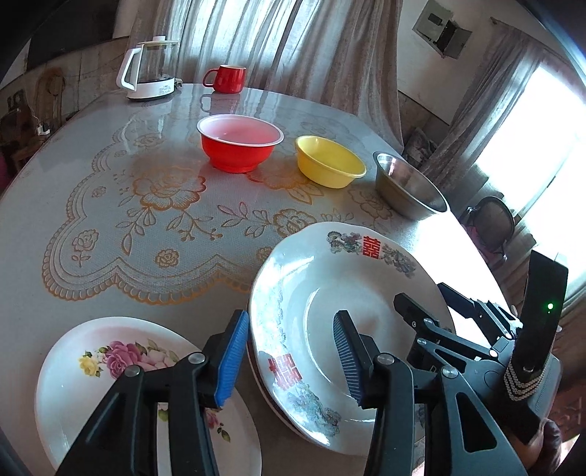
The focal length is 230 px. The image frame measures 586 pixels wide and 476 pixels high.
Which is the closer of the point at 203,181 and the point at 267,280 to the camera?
the point at 267,280

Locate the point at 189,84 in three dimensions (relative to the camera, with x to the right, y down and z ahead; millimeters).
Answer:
(-323, -546, 508)

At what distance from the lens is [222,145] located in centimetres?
22.3

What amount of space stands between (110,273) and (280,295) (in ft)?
0.48

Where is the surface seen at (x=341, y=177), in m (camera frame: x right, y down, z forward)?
(0.069, -0.108, 0.293)

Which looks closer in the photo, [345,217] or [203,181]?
[203,181]

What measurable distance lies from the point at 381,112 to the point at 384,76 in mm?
343

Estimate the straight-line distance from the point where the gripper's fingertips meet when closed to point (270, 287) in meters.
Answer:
0.03

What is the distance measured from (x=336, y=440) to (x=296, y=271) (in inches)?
4.99

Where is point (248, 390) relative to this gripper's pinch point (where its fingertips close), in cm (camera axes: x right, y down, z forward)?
(-2.9, 5.9, 0.4)

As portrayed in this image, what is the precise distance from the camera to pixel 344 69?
1233 mm

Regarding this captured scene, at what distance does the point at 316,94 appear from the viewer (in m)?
1.43

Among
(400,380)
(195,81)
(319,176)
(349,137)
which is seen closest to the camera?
(400,380)

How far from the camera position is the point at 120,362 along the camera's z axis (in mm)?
106

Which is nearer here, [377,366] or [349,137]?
[377,366]

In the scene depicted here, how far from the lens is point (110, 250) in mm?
156

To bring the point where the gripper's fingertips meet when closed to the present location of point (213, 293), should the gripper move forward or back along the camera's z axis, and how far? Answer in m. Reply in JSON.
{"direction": "forward", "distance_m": 0.040}

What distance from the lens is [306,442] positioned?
120mm

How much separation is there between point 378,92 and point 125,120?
74.73 inches

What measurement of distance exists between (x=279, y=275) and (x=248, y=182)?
15.8 centimetres

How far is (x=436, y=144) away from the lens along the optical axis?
199.5 cm

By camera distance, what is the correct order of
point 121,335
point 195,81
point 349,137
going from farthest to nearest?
point 195,81 → point 349,137 → point 121,335

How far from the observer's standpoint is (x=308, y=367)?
147 mm

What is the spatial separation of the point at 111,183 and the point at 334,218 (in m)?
0.29

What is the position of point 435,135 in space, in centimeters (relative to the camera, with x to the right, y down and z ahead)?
(173.4, -144.0, 200.3)

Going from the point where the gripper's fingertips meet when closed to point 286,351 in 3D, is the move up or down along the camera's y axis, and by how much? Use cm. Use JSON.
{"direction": "down", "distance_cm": 2.6}

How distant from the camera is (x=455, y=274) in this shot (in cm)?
31.1
